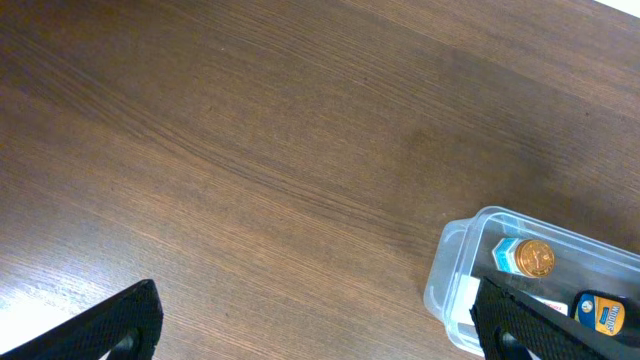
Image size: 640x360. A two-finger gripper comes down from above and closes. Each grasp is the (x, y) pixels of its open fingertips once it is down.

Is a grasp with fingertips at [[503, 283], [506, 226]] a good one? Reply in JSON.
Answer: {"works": true}

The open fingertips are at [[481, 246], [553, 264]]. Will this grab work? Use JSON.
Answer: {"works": true}

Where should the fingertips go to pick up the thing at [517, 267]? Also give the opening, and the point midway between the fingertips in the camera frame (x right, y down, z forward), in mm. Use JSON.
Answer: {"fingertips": [[504, 220], [531, 291]], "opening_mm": 84, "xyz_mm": [224, 85, 367]}

